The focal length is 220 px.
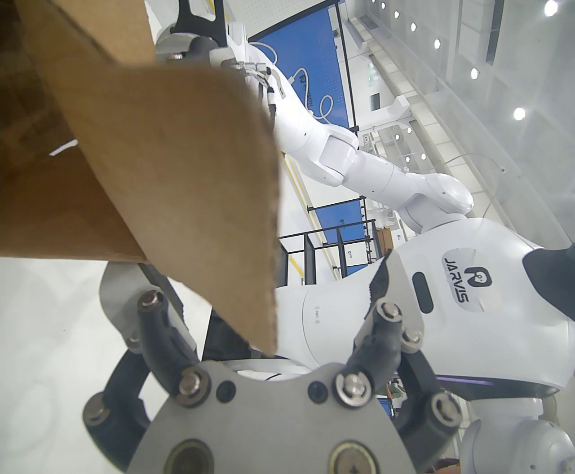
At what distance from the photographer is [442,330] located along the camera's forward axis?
0.302 m

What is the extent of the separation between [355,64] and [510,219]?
4738 millimetres

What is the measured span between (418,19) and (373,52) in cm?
114.0

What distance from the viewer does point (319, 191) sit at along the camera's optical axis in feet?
12.634

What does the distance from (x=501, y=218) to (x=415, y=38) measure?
4106 mm

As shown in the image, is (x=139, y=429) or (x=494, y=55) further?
(x=494, y=55)

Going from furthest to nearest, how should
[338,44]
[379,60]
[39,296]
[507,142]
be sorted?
[379,60], [507,142], [338,44], [39,296]

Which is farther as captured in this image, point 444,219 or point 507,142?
point 507,142

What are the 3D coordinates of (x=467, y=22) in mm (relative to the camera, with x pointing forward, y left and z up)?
(2992, -3125, 3548)

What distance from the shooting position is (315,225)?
4.070 metres

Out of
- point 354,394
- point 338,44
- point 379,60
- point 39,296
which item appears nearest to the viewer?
point 354,394

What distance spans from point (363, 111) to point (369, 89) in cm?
52.3

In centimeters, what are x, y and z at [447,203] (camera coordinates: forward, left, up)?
(43.7, -36.3, 7.9)

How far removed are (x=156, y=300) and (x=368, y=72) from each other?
22.331 ft

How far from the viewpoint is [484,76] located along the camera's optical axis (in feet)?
10.229

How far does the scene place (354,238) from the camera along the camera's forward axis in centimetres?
356.1

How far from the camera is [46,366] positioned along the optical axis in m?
0.194

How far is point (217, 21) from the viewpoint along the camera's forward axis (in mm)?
161

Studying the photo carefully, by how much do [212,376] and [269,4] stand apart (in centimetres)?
312.1

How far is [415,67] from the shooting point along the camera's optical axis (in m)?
4.420

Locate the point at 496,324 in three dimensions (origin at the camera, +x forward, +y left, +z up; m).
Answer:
(0.265, -0.295, -0.112)

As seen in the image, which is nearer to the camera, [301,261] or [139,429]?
[139,429]

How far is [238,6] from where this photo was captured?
2.050 meters
